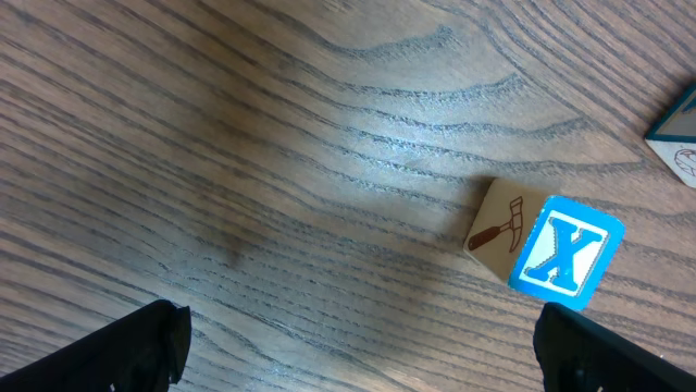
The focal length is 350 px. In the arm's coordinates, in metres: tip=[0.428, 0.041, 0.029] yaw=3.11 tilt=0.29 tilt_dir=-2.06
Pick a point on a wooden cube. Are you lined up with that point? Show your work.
Wooden cube: at (542, 239)
Spot straight below the gripper: (333, 269)
Error right in the image ≈ 0.059 m
Error up in the image ≈ 0.020 m
Image right, in the arm's axes = (cos(yaw), sin(yaw)) = (cos(3.11), sin(3.11)) = (-1.000, 0.032)
Image up, in the arm's axes = (-sin(yaw), cos(yaw)) = (-0.032, -1.000)
Move = error right * image right + error up * image up = 0.059 * (-1.000, 0.032) + 0.020 * (-0.032, -1.000) = (-0.060, -0.018) m
Goal = tip + move = (0.428, 0.041) + (-0.060, -0.018) = (0.368, 0.023) m
Distance to move = sqrt((-0.060)^2 + (-0.018)^2) = 0.063 m
Lined up (within 0.02 m)? 0.063 >= 0.02, so no
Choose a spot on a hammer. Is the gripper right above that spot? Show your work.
Hammer: at (484, 237)
Spot straight below the gripper: (333, 269)
Error right in the image ≈ 0.052 m
Error up in the image ≈ 0.015 m
Image right, in the arm's axes = (cos(yaw), sin(yaw)) = (cos(3.11), sin(3.11)) = (-1.000, 0.032)
Image up, in the arm's axes = (-sin(yaw), cos(yaw)) = (-0.032, -1.000)
Move = error right * image right + error up * image up = 0.052 * (-1.000, 0.032) + 0.015 * (-0.032, -1.000) = (-0.052, -0.013) m
Goal = tip + move = (0.428, 0.041) + (-0.052, -0.013) = (0.376, 0.028) m
Distance to move = sqrt((-0.052)^2 + (-0.013)^2) = 0.054 m
Lined up (within 0.02 m)? 0.054 >= 0.02, so no
